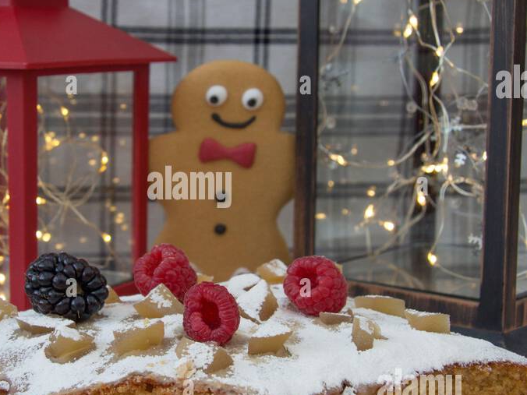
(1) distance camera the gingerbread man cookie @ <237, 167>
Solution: 28 in.
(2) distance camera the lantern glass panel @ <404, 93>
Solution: 26 in.
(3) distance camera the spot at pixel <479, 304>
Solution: 24 in.
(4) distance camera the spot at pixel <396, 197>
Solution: 26 in.
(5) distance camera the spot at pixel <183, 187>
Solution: 29 in.
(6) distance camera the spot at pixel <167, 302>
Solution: 22 in.
